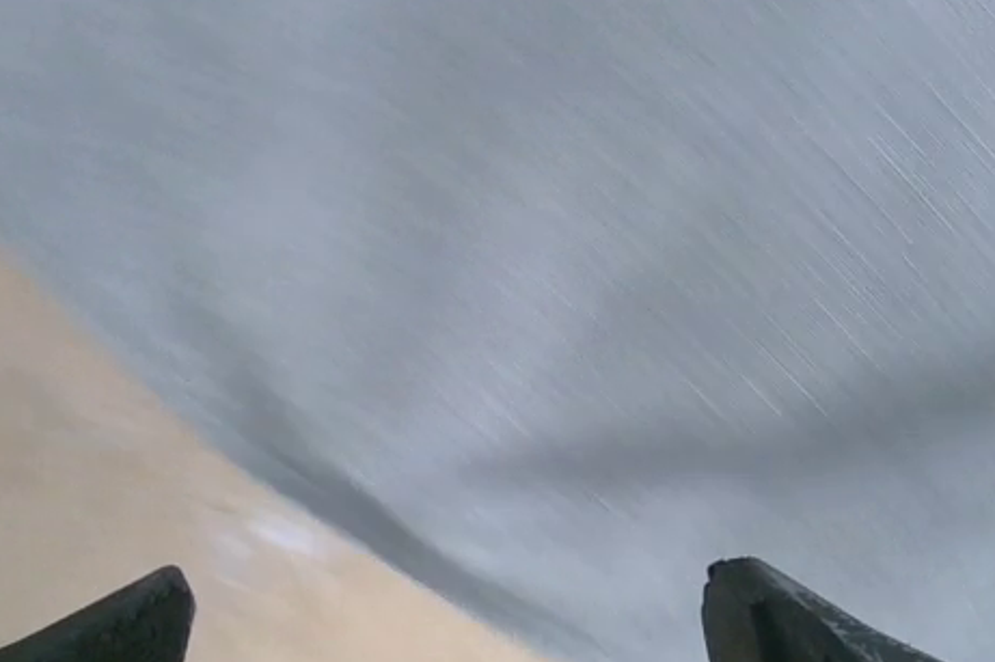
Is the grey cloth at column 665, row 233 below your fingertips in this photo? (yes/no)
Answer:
no
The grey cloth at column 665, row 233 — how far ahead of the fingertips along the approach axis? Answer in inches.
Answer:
4
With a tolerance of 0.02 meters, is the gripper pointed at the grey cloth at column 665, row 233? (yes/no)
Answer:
no
